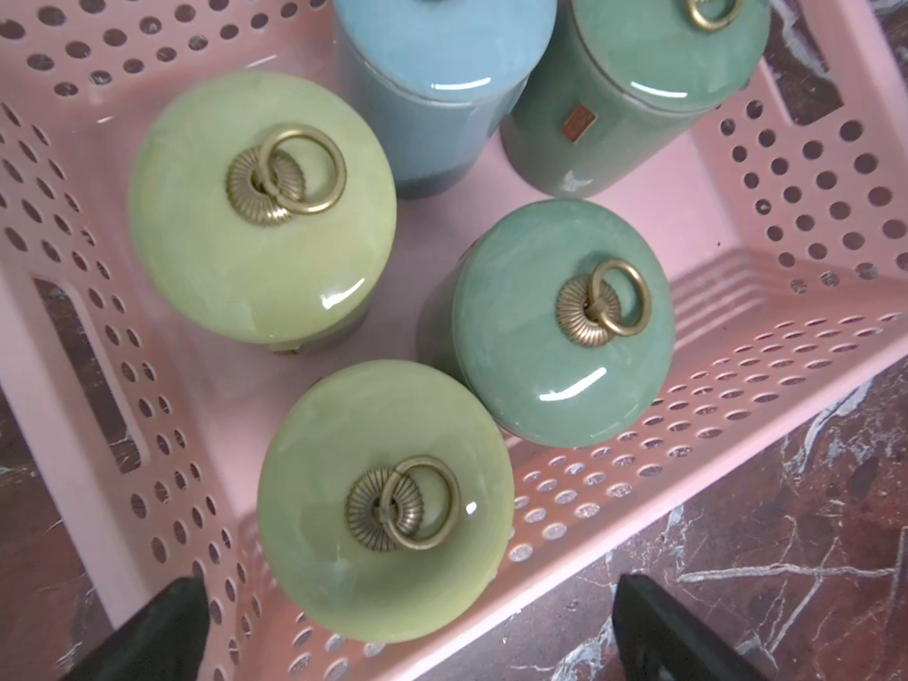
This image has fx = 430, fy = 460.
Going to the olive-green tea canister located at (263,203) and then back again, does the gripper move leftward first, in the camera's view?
yes
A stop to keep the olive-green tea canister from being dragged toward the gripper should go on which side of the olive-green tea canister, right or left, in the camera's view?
right
